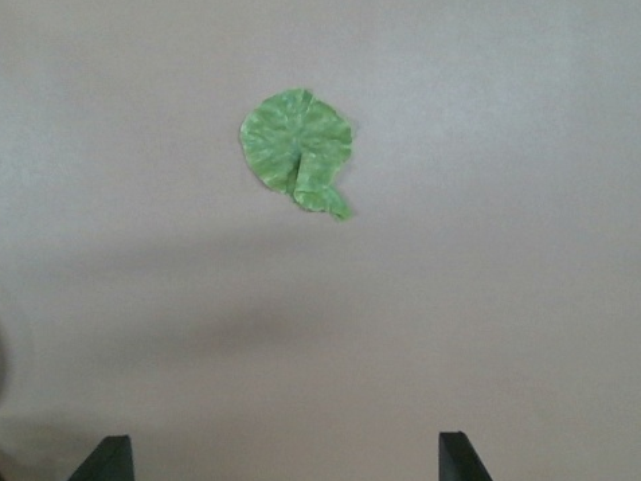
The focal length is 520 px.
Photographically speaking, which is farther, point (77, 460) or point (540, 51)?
point (77, 460)

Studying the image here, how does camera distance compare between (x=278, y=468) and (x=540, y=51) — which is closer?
(x=540, y=51)

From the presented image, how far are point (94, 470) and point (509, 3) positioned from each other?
550mm

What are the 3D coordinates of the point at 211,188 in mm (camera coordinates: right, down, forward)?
(-117, -55, 560)

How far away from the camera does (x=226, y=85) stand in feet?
1.784

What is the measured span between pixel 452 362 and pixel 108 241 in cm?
40.5

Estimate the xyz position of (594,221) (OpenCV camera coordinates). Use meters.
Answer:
(0.290, -0.021, 0.548)

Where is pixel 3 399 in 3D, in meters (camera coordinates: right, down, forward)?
(-0.375, 0.188, 0.606)

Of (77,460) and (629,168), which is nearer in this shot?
(629,168)

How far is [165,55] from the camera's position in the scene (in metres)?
0.542

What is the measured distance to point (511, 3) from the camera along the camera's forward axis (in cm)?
52.0

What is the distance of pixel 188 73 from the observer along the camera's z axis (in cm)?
54.4

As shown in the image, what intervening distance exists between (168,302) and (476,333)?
34.4cm

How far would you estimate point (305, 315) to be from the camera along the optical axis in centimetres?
57.6

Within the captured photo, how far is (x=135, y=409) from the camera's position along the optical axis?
0.601 meters

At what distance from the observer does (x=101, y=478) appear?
0.126m

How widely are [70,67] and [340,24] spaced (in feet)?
0.939

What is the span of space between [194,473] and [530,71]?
0.583 m

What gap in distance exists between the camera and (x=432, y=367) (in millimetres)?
579

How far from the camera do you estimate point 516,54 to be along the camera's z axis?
0.527 metres

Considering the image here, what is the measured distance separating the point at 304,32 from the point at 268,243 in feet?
0.727
